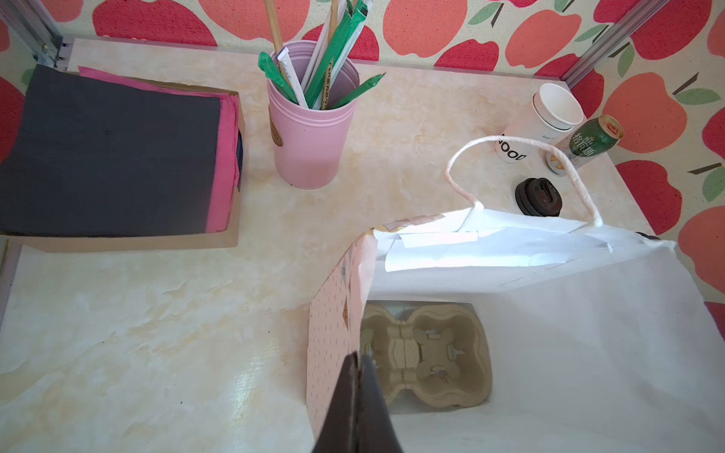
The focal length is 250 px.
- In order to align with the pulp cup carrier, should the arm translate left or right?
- right
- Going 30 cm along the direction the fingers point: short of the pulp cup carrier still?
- no
